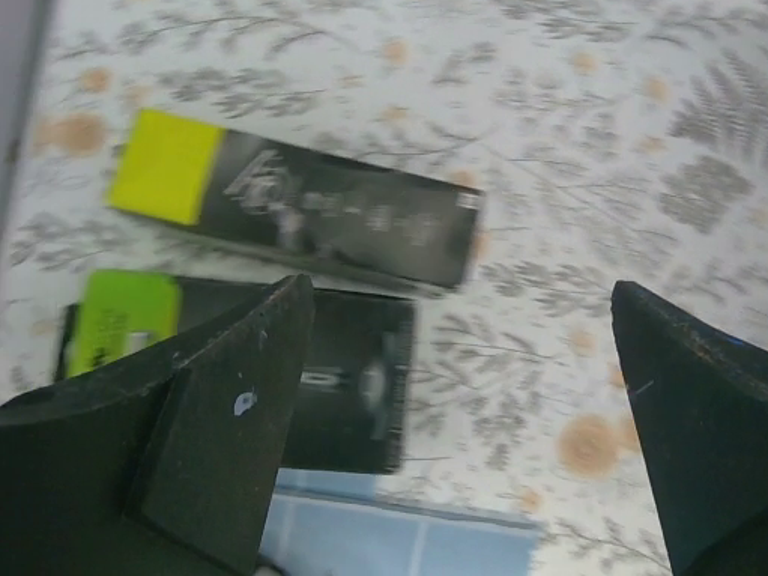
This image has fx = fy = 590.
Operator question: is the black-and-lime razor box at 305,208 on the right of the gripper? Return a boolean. false
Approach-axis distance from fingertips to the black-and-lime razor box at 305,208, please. about 109 mm
